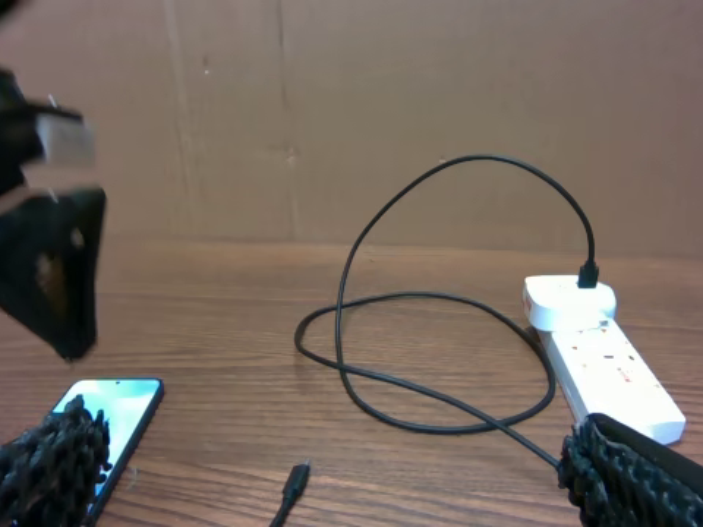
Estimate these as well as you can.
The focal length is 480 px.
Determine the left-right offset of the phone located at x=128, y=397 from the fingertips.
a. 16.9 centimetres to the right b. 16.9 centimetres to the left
b.

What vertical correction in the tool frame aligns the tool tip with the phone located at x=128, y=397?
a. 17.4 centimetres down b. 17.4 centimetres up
a.

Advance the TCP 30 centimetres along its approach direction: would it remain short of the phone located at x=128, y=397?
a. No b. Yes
a.

